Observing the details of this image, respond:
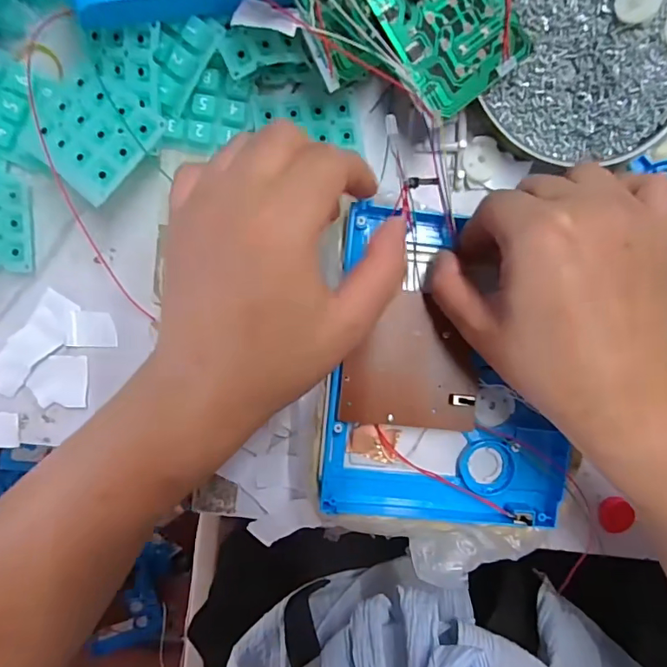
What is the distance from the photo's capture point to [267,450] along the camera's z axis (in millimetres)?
291

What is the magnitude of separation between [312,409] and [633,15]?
28.2cm

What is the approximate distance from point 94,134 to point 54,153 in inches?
0.82

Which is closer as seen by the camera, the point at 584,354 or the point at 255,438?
the point at 584,354

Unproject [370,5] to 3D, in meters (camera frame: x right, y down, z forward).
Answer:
(0.020, -0.161, 0.259)

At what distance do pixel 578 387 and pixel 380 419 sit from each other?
0.104 m

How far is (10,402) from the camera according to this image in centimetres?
28.3

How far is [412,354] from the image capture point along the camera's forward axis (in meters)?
0.258

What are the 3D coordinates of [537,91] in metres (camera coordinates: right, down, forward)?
(0.121, -0.140, 0.295)

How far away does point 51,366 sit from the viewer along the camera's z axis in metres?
0.280

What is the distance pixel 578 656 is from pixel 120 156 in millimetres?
417

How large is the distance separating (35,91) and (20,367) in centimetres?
14.7

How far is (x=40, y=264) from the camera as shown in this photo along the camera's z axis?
0.932ft

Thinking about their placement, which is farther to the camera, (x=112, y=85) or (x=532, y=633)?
(x=532, y=633)

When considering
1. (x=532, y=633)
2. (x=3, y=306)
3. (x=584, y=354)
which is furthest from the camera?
(x=532, y=633)

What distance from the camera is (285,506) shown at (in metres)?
0.290

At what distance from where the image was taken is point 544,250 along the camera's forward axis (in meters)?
0.185

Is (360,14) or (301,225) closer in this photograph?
(301,225)

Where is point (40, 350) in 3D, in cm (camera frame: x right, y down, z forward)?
(-16.4, 1.2, 28.1)

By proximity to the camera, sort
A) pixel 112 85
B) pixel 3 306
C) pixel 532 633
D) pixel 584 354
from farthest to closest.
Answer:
pixel 532 633 → pixel 3 306 → pixel 112 85 → pixel 584 354

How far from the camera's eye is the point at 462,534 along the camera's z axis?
25.8cm

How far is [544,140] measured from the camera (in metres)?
0.293
